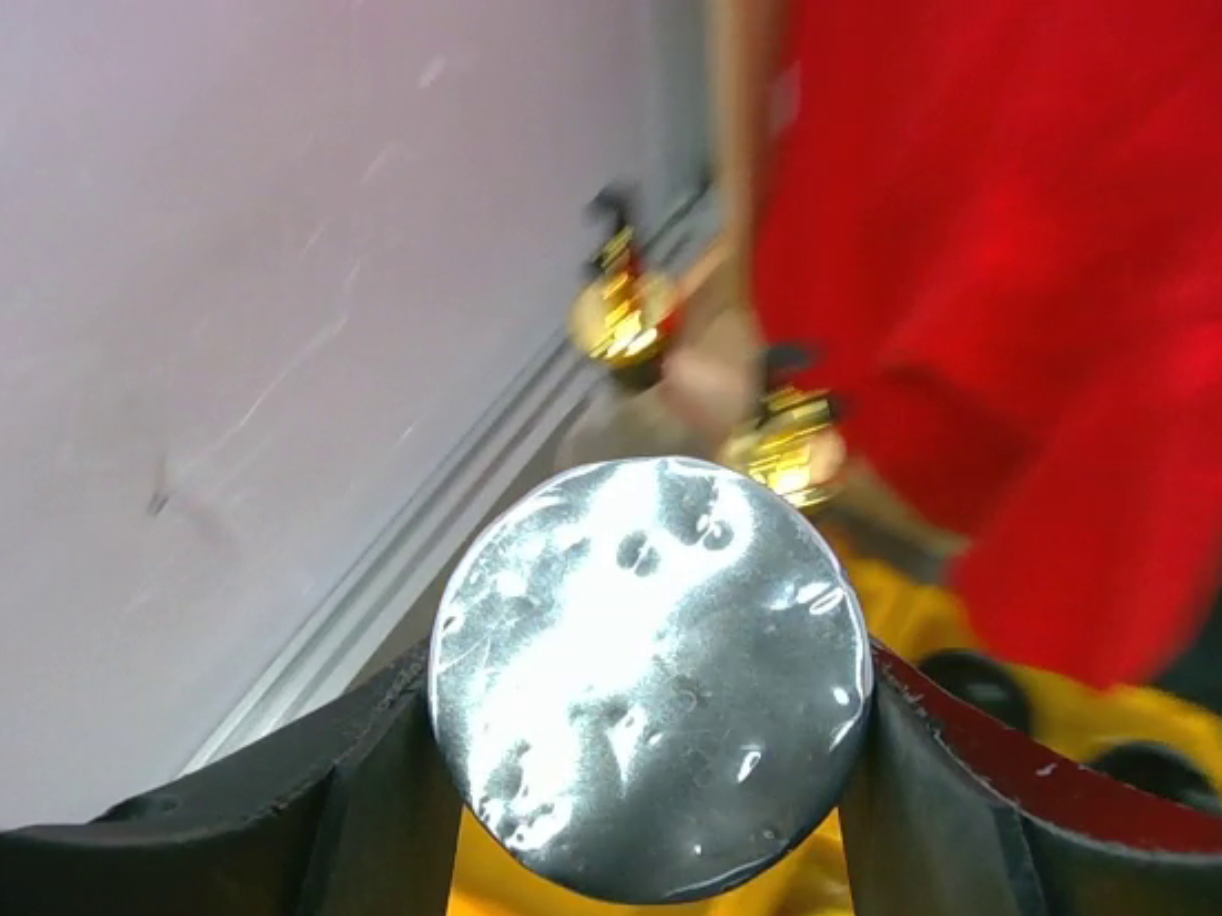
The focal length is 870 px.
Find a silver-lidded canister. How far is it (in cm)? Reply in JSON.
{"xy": [650, 677], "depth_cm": 10.6}
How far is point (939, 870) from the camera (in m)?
0.09
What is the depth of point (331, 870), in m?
0.08
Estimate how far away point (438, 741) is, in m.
0.11
